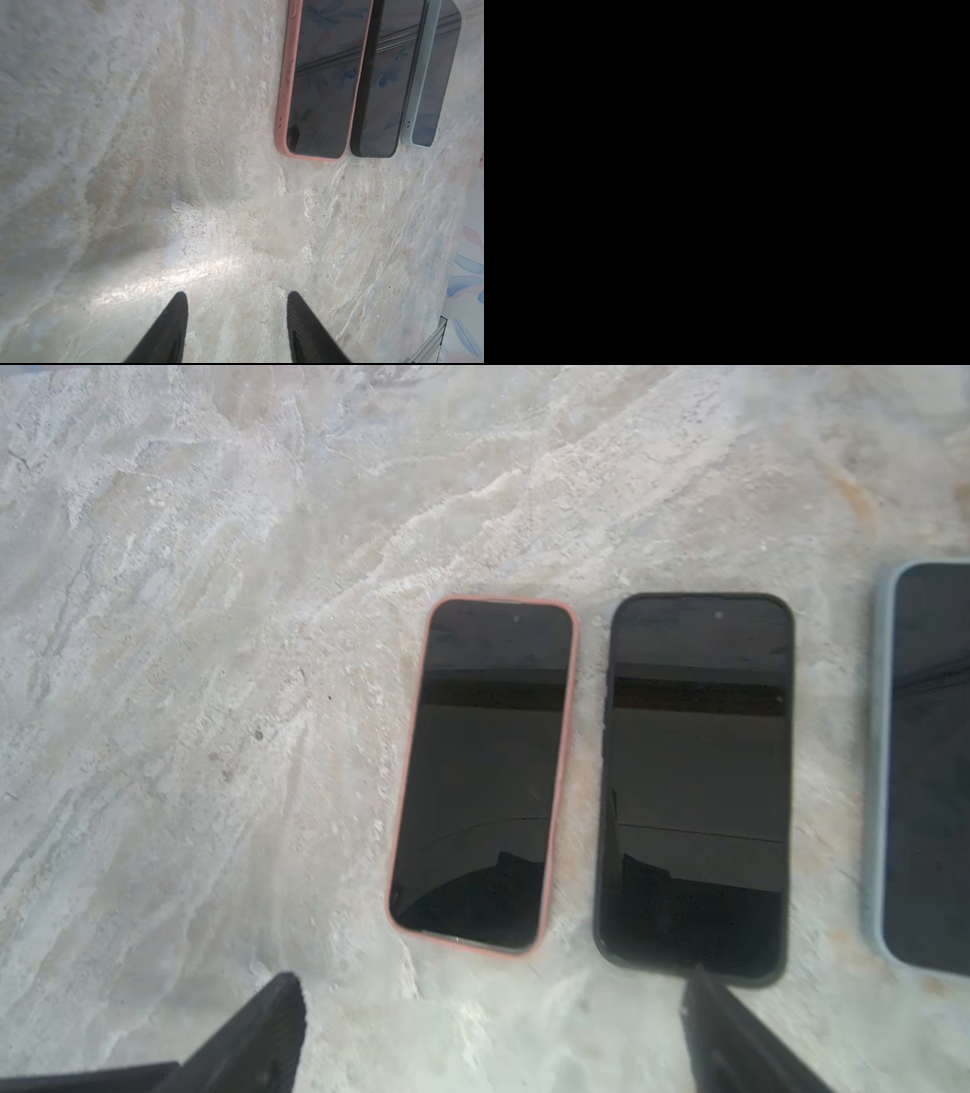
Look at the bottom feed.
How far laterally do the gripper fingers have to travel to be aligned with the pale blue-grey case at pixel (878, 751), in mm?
right by 152 mm

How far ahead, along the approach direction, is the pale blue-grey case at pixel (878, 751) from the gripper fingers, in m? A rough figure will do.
0.09 m

